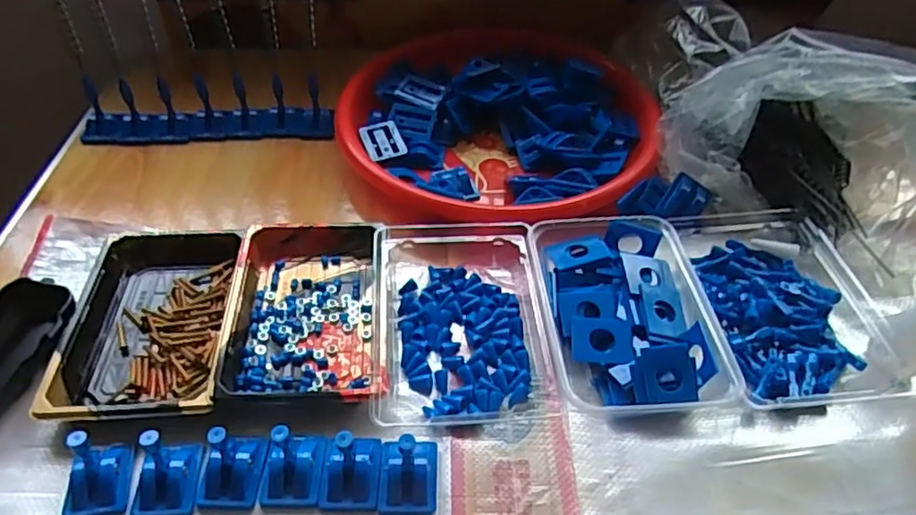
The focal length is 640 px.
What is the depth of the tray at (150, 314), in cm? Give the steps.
Endpoints: (31, 404), (213, 402)
Real span ≈ 12.8 cm
Span in the image = √((213 − 31)² + (404 − 402)²) = 182 px
Depth = focal length × real span ÷ span in the image = 640 × 12.8 ÷ 182 = 45.0 cm
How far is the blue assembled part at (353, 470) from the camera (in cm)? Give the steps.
Endpoints: (348, 431), (348, 511)
Real span ≈ 4.6 cm
Span in the image = 511 − 431 = 80 px
Depth = focal length × real span ÷ span in the image = 640 × 4.6 ÷ 80 = 36.8 cm
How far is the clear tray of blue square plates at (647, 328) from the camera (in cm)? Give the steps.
Endpoints: (533, 227), (740, 395)
Real span ≈ 19.0 cm
Span in the image = √((740 − 533)² + (395 − 227)²) = 267 px
Depth = focal length × real span ÷ span in the image = 640 × 19.0 ÷ 267 = 45.5 cm
